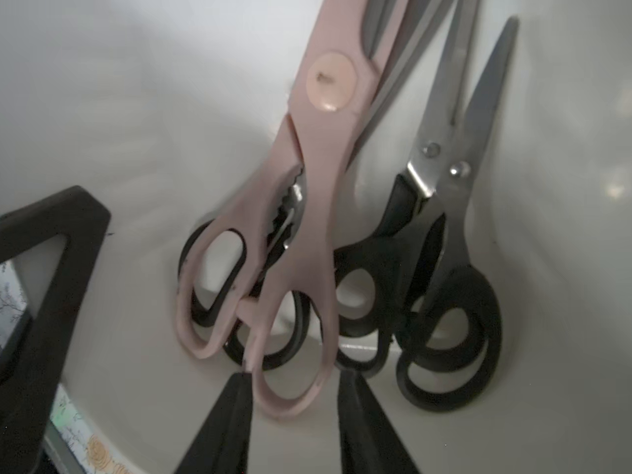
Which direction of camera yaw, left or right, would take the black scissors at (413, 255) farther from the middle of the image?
Left
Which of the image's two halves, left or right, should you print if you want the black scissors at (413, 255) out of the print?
Left
